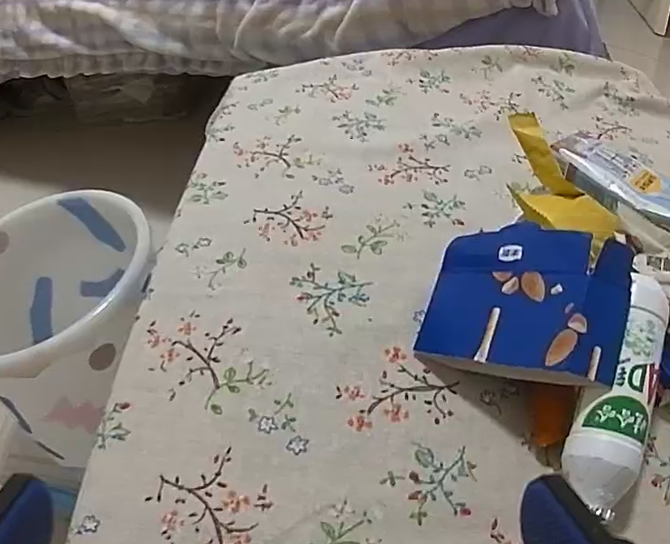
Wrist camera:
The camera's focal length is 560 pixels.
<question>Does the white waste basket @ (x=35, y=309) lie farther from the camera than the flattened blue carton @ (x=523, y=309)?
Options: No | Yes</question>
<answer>Yes</answer>
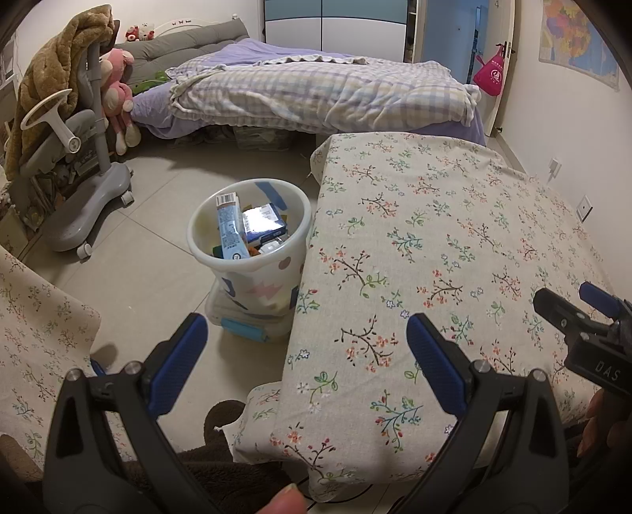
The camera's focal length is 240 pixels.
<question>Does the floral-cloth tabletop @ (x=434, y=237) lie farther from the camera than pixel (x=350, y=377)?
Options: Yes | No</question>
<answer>Yes</answer>
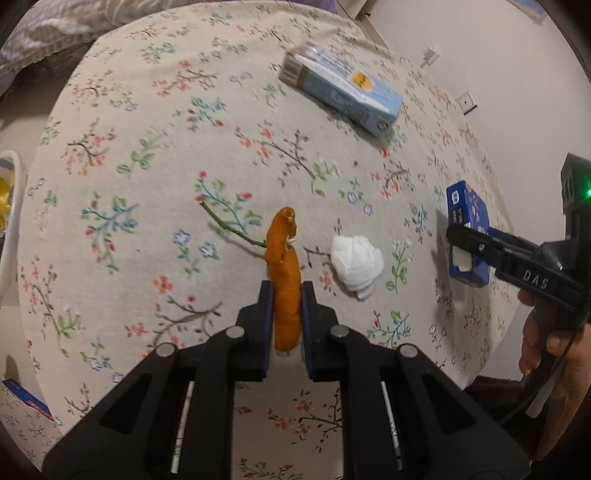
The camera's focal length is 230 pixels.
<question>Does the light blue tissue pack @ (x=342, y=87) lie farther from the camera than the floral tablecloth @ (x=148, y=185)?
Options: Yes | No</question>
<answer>Yes</answer>
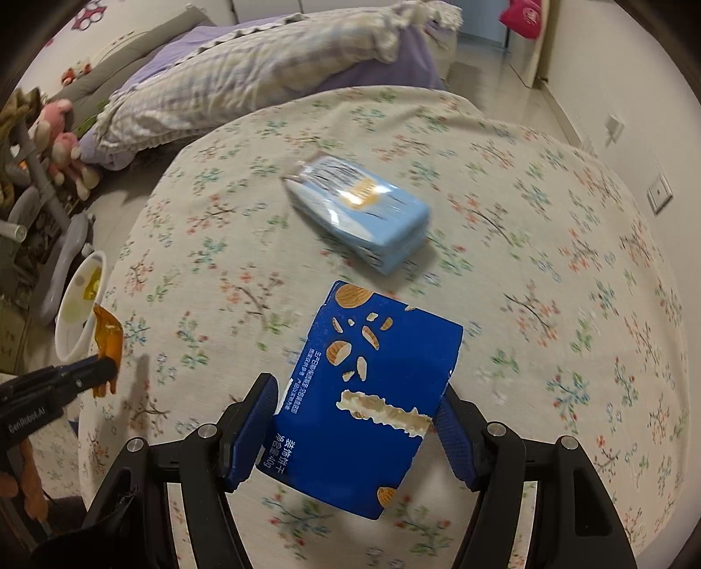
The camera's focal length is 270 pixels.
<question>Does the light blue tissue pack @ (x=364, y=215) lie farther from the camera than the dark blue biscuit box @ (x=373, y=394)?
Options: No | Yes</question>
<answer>Yes</answer>
